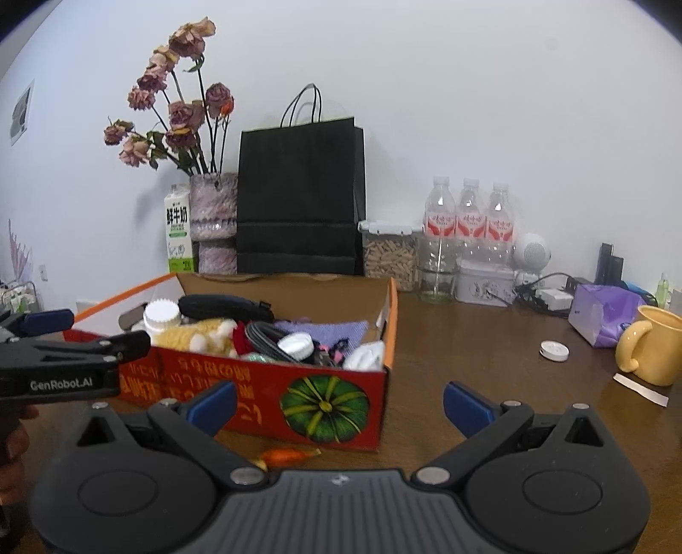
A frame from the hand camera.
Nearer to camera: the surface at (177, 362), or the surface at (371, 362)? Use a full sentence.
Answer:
Of the surface at (177, 362) and the surface at (371, 362), the shallower in depth is the surface at (177, 362).
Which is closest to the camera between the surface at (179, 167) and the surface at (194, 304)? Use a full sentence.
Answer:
Between the surface at (179, 167) and the surface at (194, 304), the lens is nearest to the surface at (194, 304).
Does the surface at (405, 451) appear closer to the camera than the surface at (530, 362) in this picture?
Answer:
yep
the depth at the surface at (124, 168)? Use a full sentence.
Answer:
From the lens, the surface at (124, 168) is about 794 millimetres away.
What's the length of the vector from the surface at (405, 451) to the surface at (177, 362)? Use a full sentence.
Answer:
The segment joining the surface at (405, 451) and the surface at (177, 362) has a length of 182 millimetres.
